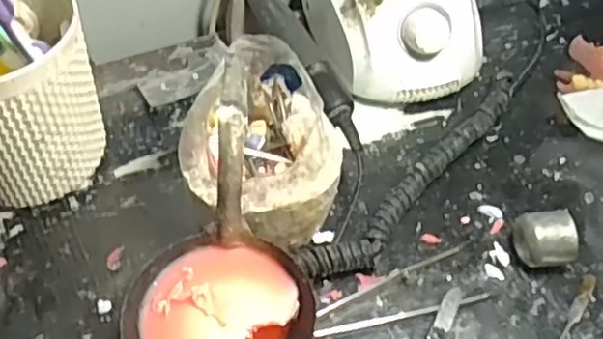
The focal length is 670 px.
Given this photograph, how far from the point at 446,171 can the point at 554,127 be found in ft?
0.293

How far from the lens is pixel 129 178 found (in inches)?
16.93

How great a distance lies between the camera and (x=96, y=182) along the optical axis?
1.399 ft

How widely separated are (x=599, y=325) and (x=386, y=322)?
118mm

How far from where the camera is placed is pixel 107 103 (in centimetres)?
47.0

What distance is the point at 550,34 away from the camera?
0.527 m

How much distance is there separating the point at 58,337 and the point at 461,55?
30.3cm

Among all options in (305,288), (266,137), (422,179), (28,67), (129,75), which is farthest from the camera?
(129,75)

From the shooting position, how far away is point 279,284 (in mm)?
271

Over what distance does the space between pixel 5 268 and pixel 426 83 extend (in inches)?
11.21

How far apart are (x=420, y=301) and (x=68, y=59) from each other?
0.233 metres

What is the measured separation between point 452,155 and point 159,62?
0.225 metres

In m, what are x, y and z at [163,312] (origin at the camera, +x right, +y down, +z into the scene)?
(-0.053, 0.055, 0.262)

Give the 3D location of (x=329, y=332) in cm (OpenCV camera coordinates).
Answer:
(1.5, 8.7, 36.6)

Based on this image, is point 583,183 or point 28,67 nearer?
point 28,67

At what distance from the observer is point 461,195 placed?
424 mm

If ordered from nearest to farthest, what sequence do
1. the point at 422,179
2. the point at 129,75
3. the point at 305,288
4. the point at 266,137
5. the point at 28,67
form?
the point at 305,288 < the point at 28,67 < the point at 266,137 < the point at 422,179 < the point at 129,75

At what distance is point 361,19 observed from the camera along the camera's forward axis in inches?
17.29

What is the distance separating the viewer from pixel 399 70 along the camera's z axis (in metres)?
0.446

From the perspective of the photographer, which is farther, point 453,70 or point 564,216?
point 453,70

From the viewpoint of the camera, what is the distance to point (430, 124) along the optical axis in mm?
463

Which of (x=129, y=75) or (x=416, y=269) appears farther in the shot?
(x=129, y=75)

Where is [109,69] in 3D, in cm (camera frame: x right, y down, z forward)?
(-14.0, -7.4, 48.8)
